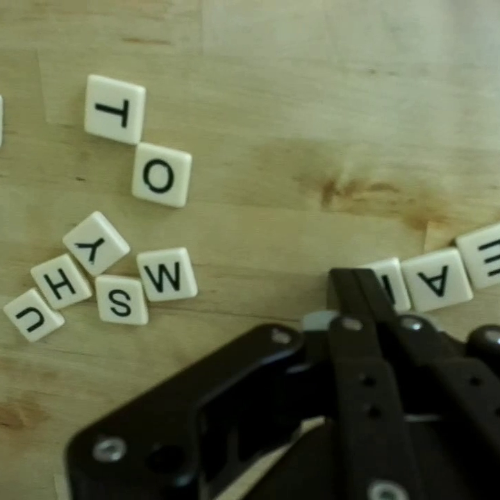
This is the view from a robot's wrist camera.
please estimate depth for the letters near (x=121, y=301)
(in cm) Depth: 19.2 centimetres.
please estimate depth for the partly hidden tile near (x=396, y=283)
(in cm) Depth: 17.0 centimetres.
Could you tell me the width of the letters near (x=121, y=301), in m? The letters near (x=121, y=301): about 0.019 metres.
